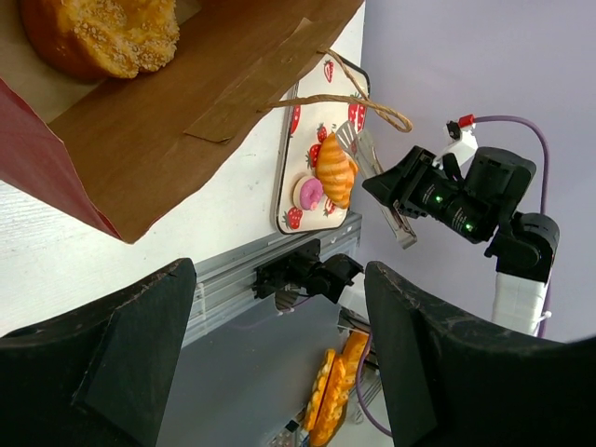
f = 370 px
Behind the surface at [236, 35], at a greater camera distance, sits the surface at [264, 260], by 36.3 cm.
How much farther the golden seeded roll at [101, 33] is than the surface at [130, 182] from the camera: 8.5 cm.
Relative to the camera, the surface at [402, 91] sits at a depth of 81.3 cm.
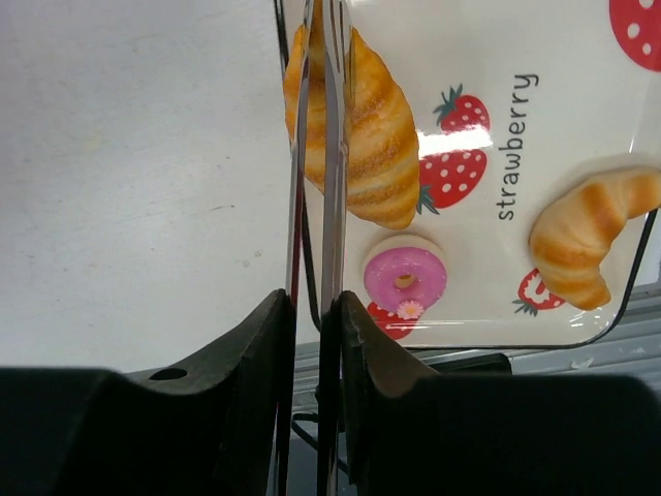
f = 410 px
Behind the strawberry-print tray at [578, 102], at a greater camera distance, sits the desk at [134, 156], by 4.6 cm.
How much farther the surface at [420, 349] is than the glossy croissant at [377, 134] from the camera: 18.0 cm.
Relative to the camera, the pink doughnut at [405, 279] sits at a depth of 31.9 cm.
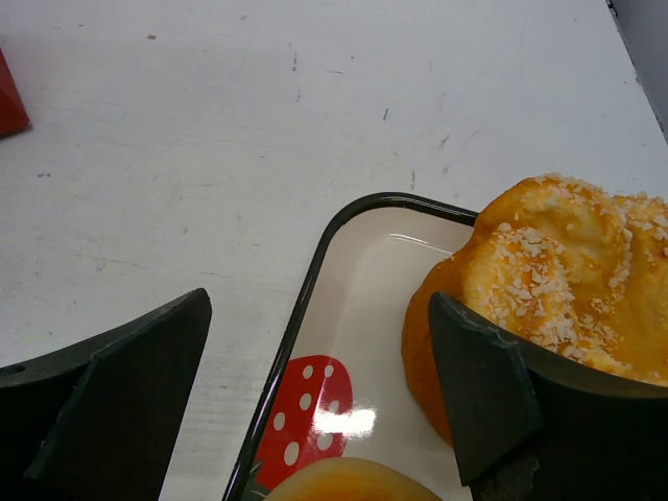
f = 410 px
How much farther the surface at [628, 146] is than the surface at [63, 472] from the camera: 22.5 cm.
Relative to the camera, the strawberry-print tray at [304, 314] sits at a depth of 20.0 cm.
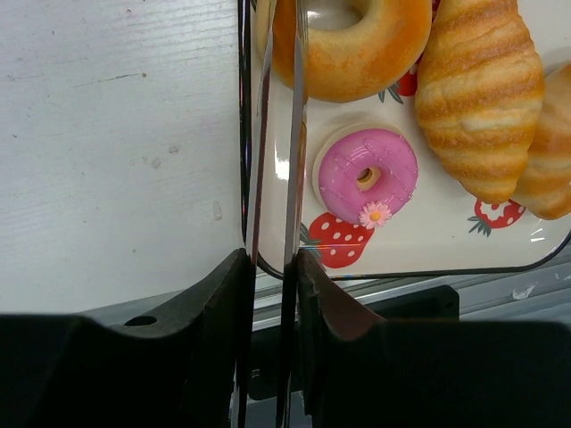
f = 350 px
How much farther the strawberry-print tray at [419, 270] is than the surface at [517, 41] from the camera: 9.1 cm.
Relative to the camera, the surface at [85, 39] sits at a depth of 20.3 cm.
